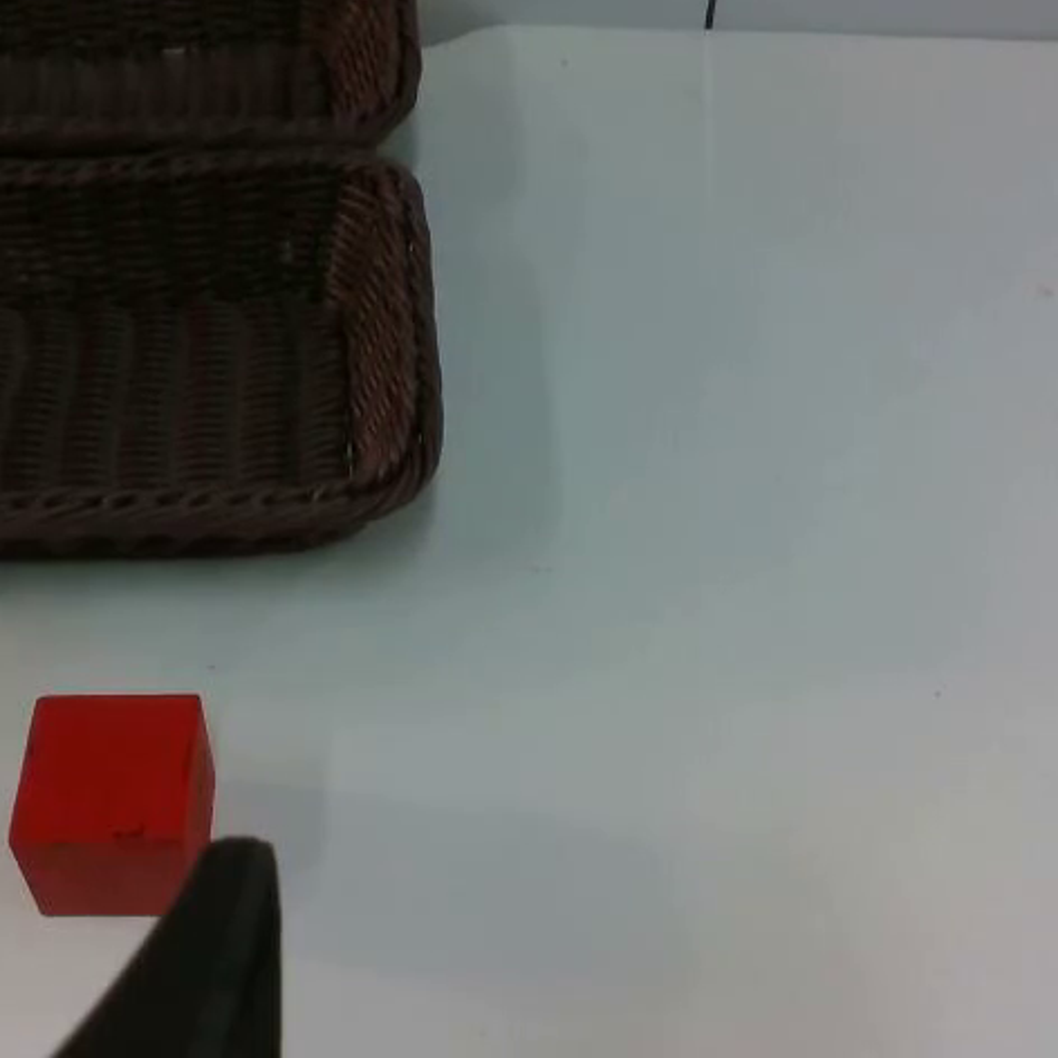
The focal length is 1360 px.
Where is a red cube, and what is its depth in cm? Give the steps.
Location: (119, 778)
Edge pixels: (112, 698), (112, 915)
Size in pixels = 915 − 698 = 217 px
True size ≈ 6.5 cm
Depth = focal length × true size / size in pixels = 1360 × 6.5 / 217 = 40.7 cm
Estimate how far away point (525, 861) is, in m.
0.416
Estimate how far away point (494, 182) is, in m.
0.634
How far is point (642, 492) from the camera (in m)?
0.509
